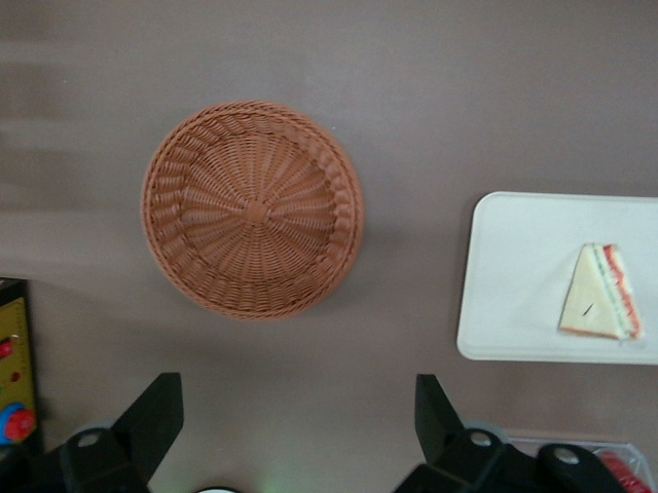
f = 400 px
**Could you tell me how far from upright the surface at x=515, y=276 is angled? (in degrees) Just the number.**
90

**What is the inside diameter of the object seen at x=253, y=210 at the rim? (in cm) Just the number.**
28

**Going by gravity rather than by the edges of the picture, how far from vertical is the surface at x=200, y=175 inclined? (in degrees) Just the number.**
84

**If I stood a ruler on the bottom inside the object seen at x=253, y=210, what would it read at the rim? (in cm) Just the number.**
5

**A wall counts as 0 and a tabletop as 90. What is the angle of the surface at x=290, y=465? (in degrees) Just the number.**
90

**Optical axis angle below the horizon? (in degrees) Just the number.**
77

